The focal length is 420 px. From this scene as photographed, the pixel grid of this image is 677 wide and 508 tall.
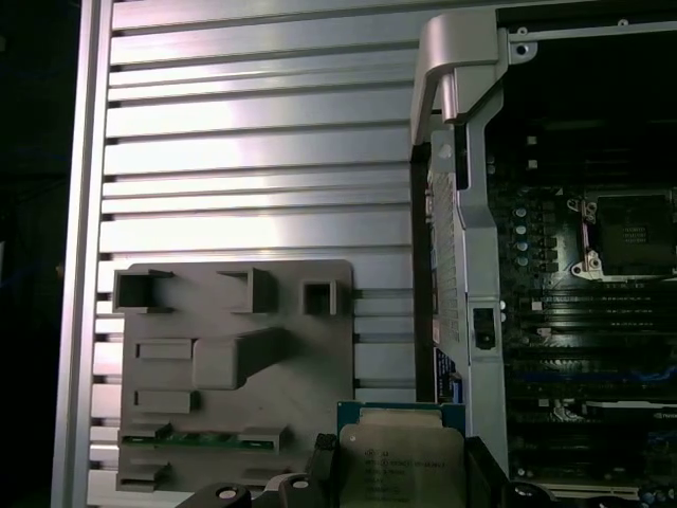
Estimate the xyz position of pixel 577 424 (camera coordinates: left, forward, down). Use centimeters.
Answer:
(-19.0, 33.0, 13.2)

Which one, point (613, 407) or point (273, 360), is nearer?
point (613, 407)

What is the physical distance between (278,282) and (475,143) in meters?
0.220

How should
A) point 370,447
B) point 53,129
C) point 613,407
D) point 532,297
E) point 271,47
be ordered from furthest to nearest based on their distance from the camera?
point 53,129
point 271,47
point 532,297
point 613,407
point 370,447

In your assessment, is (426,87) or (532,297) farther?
(532,297)

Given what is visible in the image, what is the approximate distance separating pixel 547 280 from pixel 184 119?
372 mm

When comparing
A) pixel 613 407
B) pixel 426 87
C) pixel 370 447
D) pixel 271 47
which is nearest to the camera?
pixel 370 447

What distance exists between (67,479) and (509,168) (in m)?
0.497

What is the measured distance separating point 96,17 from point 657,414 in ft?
2.007

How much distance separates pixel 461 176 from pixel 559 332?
18.7 cm

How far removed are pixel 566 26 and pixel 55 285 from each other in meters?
1.517

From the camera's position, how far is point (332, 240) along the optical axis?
0.389m

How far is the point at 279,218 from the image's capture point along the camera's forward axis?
0.397 m

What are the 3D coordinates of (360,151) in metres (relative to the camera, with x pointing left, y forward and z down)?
(-0.020, 0.394, -0.101)

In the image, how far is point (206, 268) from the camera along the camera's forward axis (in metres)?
0.393

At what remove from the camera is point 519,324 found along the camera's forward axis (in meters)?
0.340

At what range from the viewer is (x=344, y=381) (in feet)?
1.211

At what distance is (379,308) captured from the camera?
0.377 m

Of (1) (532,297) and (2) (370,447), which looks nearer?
(2) (370,447)

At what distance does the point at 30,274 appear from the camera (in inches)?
52.31

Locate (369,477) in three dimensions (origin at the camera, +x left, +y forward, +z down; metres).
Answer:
(-0.010, 0.130, 0.068)

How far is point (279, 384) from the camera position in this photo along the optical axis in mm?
374

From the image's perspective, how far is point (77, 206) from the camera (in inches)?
16.55
